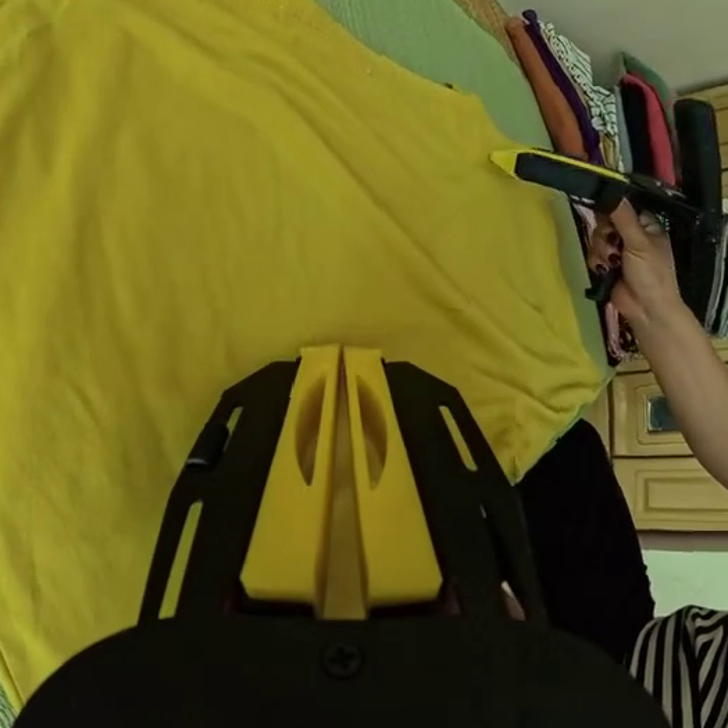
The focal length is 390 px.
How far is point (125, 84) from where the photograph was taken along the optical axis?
0.229 metres

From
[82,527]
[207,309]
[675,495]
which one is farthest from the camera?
[675,495]

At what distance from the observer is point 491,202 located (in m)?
0.647

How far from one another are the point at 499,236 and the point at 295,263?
45.5cm

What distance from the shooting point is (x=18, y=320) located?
0.186 metres

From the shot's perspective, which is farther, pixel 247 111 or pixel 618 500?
pixel 618 500

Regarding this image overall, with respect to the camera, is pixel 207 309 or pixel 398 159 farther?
pixel 398 159

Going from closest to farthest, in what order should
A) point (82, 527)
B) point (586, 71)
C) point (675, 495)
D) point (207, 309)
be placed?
point (82, 527) < point (207, 309) < point (586, 71) < point (675, 495)

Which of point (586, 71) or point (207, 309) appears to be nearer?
point (207, 309)

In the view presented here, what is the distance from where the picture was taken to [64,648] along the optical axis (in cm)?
17.4

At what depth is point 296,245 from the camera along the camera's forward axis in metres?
0.338

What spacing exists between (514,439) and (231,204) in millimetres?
512

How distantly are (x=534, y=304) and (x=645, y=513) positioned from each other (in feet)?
8.878

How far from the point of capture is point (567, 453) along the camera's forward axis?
863 mm

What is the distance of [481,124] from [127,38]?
66.5 centimetres

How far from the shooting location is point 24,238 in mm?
189

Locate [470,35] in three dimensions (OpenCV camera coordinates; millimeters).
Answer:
(309, -909, 844)

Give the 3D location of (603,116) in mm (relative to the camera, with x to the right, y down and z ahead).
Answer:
(884, -894, 1109)

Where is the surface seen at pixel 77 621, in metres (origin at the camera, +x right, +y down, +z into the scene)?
(-0.192, 0.176, 0.185)

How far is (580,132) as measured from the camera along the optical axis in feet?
3.864

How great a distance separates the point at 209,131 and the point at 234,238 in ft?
0.333

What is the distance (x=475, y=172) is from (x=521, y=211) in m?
0.200

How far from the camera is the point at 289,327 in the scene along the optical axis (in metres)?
0.324
